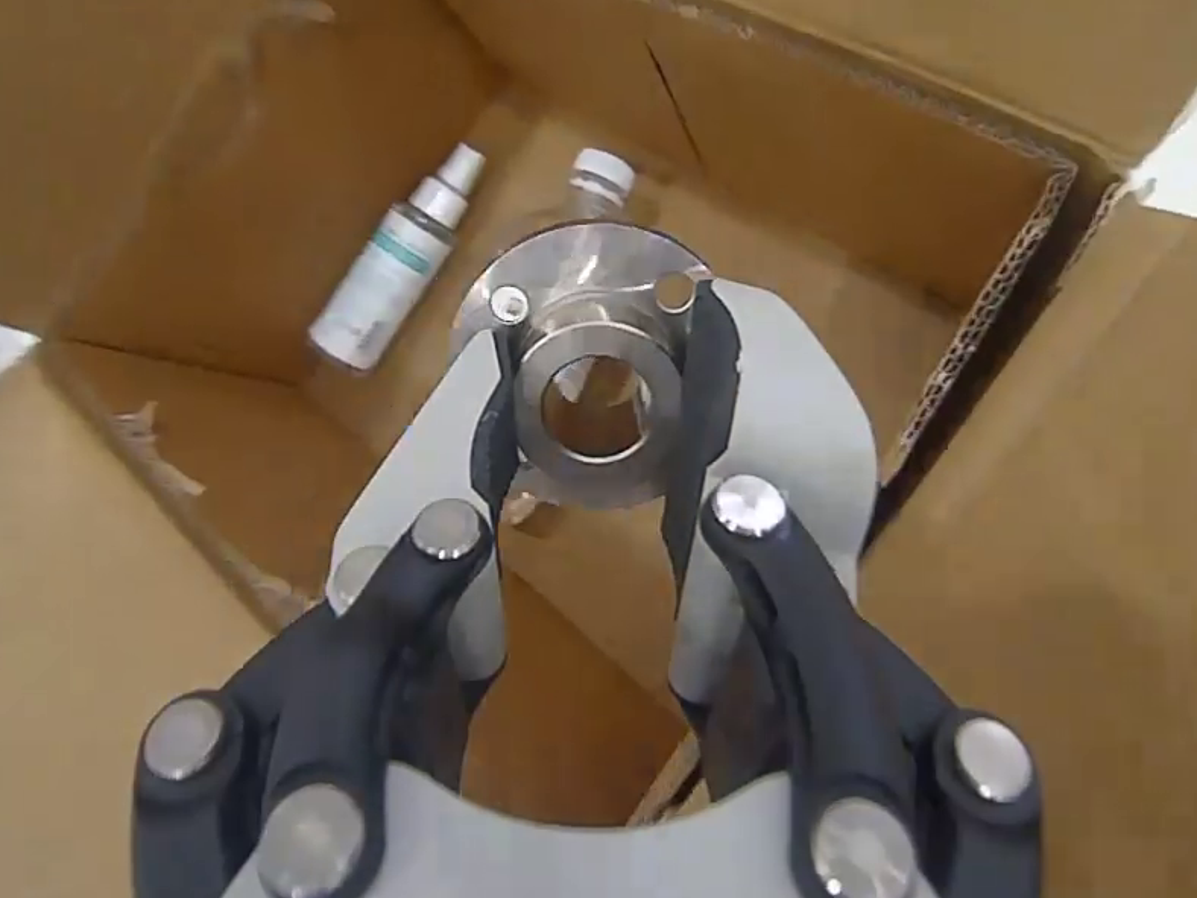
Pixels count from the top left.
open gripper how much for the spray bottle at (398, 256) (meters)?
0.039 m.
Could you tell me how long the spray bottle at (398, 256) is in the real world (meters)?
0.138 m.
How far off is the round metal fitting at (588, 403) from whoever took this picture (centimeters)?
13.5 cm.
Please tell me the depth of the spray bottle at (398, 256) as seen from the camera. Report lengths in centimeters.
39.2 cm.
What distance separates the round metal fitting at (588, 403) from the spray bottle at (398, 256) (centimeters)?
28.4 cm.
